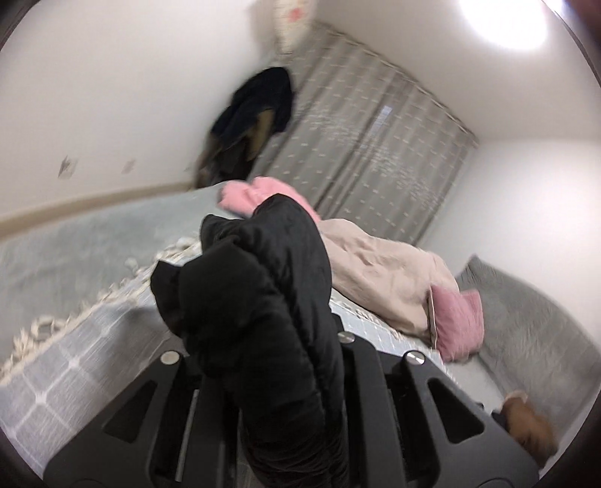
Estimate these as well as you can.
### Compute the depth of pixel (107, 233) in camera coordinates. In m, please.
About 0.332 metres.

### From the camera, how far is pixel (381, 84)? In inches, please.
About 76.1 inches.

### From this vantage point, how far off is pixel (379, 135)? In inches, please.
About 82.9 inches.

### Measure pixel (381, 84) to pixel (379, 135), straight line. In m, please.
About 0.611 metres.

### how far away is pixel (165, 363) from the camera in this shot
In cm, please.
About 6.2 centimetres.

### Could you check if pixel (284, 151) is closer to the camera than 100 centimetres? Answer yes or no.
No.

